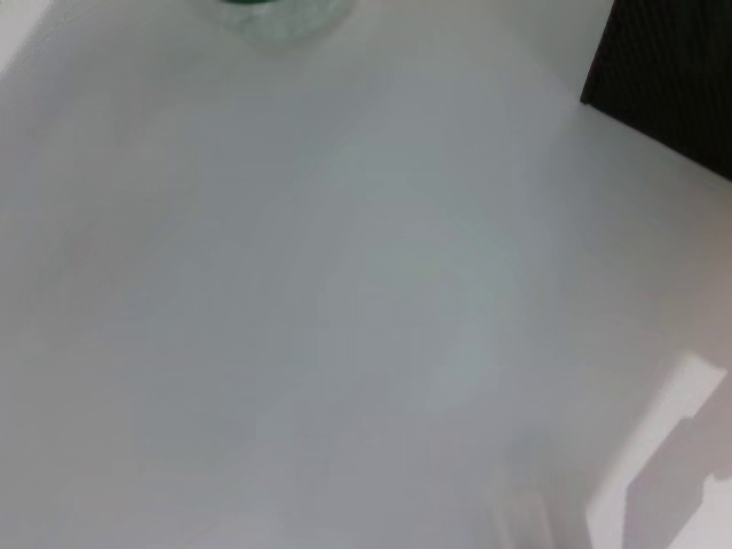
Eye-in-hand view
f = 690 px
From the viewpoint of this photo, the point at column 483, row 357 is 21.4 centimeters away.
Measured from the camera, the pen holder near column 675, row 79 is 19.1 centimeters away.
The camera is separated from the point at column 333, row 239 by 22.9 centimeters.
Between the pen holder near column 675, row 79 and the point at column 319, row 384, the distance is 13.5 centimeters.
From the viewpoint of this photo, the point at column 586, row 268 is 21.7 centimeters away.
The image puts the point at column 319, row 384 at a depth of 21.7 centimeters.
